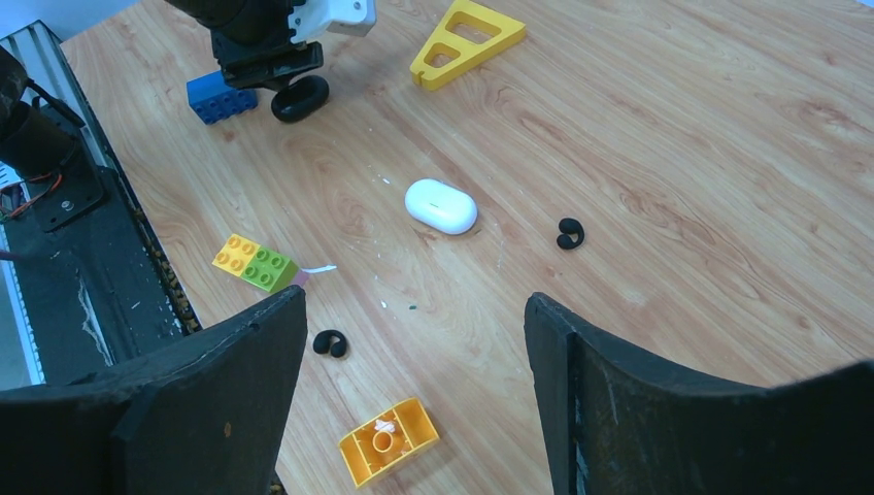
Would moving the gripper 30cm in its pointing direction leave it still before the white oval charging case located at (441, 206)?
Answer:
no
I'd like the distance from the camera to the small black earbud located at (569, 226). Measure in centimeters. Just the number.
Answer:
36.9
How far is the small black earbud located at (569, 226) displaced sideways from the gripper fingers? Measure in centimeters.
Answer:
right 12.0
